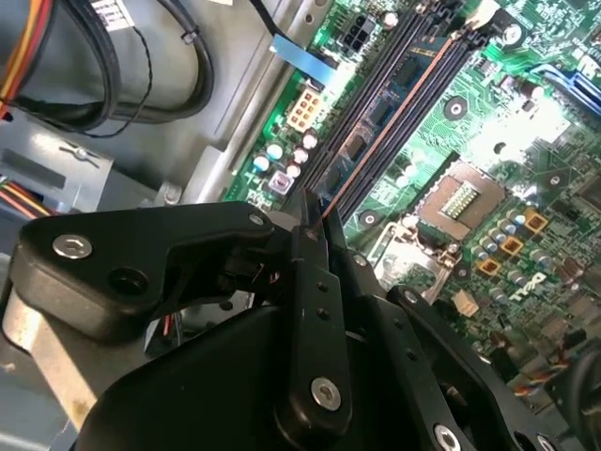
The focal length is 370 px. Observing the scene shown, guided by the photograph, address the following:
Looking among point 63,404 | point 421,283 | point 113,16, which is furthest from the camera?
point 421,283

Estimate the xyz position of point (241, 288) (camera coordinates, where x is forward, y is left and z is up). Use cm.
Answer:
(10.8, 1.7, -1.9)

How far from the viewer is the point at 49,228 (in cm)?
7.0

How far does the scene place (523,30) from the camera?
173 mm

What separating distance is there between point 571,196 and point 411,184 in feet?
0.312

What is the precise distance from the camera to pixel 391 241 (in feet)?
0.724

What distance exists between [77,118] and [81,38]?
4.3cm

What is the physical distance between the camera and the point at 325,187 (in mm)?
205

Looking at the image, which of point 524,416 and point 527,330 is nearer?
point 524,416

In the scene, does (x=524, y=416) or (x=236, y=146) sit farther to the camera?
(x=236, y=146)

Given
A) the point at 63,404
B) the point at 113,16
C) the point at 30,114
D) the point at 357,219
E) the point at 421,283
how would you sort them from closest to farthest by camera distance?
the point at 63,404 < the point at 30,114 < the point at 113,16 < the point at 357,219 < the point at 421,283

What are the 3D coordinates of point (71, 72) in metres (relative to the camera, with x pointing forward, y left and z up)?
(0.194, 0.121, 0.081)

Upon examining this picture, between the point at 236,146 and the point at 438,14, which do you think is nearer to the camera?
the point at 438,14

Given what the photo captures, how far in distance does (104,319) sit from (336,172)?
6.07 inches

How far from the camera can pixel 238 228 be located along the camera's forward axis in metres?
0.101

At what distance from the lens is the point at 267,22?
0.552 ft

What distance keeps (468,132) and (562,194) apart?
7.2cm

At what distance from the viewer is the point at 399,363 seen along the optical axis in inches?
3.01

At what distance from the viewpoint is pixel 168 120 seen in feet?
0.655

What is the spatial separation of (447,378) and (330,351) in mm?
42

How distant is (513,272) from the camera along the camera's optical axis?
0.239 meters

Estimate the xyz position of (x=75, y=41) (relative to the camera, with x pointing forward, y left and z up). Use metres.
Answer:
(0.187, 0.114, 0.093)

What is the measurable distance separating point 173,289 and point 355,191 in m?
0.135
